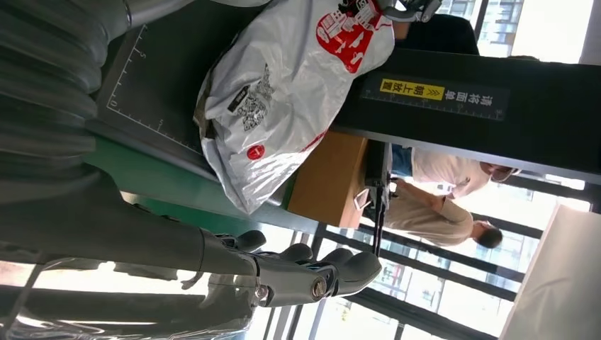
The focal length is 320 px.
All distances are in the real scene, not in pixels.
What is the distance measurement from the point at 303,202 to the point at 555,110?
430 mm

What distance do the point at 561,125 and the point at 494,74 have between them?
102mm

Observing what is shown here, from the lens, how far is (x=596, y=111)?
1.218ft

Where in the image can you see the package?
(283, 92)

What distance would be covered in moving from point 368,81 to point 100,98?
1.235 ft

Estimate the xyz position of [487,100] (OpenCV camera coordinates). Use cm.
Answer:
(24.8, -9.1, 41.7)

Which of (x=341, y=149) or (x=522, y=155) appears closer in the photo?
(x=522, y=155)

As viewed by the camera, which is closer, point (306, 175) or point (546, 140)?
point (546, 140)

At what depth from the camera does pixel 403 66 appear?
477 mm

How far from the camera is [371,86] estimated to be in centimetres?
48.9

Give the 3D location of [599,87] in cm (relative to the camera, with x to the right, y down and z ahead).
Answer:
(35.8, -9.8, 37.7)

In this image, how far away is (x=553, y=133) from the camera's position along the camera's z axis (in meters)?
0.38

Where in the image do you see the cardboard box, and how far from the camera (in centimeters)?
[330, 180], 63.4 centimeters

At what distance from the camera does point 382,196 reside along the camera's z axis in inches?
24.82

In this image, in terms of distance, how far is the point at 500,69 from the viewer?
421 millimetres

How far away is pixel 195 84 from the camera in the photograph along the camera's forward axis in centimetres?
29.9

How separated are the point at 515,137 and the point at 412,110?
132 mm

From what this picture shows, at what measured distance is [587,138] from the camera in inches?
14.48
